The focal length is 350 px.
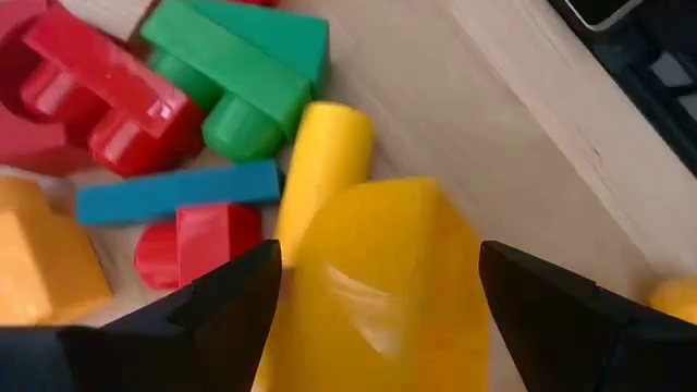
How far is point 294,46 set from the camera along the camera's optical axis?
132mm

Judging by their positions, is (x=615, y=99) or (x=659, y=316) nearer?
(x=659, y=316)

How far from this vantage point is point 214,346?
63 mm

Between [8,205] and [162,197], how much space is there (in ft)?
0.185

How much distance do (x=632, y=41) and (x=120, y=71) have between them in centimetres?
21.3

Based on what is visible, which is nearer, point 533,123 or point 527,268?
point 527,268

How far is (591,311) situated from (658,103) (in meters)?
0.157

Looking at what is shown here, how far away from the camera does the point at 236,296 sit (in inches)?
2.82

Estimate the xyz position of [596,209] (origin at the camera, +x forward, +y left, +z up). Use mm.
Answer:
(157, -110, -4)

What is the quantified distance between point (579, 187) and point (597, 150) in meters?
0.020

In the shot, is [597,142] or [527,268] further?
[597,142]

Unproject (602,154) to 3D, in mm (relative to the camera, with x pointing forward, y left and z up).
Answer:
(161, -116, 21)

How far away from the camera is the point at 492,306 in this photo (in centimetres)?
9.9

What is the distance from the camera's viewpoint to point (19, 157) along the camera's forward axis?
0.406 ft

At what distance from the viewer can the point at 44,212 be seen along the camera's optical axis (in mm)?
131

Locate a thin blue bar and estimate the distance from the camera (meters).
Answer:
(179,191), 0.125 meters

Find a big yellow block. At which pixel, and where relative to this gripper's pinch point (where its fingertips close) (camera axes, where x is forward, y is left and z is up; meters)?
(380, 289), offset (-0.021, 0.003, -0.003)

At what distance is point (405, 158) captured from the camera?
0.516 ft

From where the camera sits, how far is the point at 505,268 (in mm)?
93
